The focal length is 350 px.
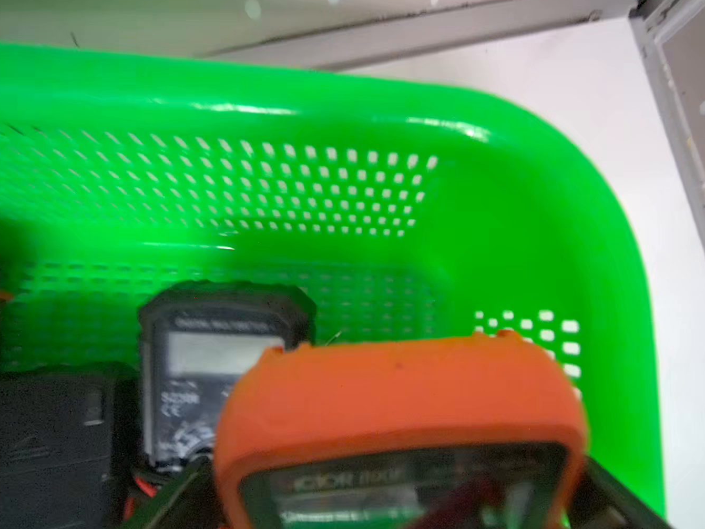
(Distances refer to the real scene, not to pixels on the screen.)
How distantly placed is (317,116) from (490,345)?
8.3cm

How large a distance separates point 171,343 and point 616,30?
315 mm

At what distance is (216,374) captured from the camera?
0.137m

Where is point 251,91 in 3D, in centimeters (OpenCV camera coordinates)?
(-3.0, -4.9, 11.3)

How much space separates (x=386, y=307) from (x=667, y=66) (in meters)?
0.315

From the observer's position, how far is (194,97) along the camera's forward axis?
11.3 centimetres

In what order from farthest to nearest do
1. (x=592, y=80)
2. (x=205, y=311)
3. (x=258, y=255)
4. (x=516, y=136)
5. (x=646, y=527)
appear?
(x=592, y=80), (x=258, y=255), (x=205, y=311), (x=516, y=136), (x=646, y=527)

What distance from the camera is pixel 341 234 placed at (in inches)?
7.01

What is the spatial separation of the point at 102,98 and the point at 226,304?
70 millimetres

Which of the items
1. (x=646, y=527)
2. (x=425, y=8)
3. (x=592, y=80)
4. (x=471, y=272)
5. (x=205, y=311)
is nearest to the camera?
(x=646, y=527)

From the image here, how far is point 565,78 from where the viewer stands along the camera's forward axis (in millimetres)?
221

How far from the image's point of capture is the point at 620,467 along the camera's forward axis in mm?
101

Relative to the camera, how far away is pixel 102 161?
0.463 feet

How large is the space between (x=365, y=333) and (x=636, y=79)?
0.240m

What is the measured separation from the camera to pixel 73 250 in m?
0.196

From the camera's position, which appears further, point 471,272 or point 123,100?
point 471,272

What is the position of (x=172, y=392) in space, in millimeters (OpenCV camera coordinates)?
(-65, 44, 137)

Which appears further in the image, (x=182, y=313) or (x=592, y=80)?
(x=592, y=80)

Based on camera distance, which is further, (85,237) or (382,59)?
(382,59)

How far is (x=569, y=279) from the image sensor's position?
11.8 centimetres

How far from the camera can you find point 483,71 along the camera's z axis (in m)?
0.222

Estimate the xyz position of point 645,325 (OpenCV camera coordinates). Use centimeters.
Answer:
(9.4, 1.8, 10.4)

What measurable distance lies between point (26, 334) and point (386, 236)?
0.612 ft
